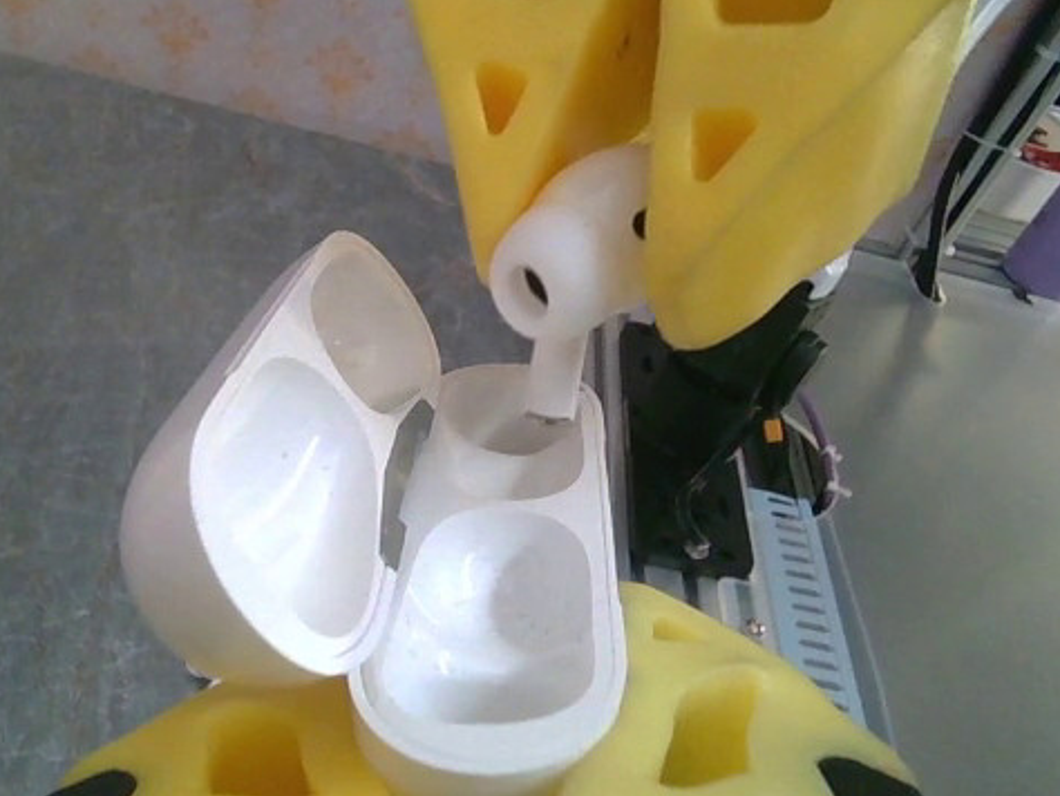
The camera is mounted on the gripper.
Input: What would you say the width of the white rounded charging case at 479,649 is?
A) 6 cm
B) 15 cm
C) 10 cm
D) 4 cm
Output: D) 4 cm
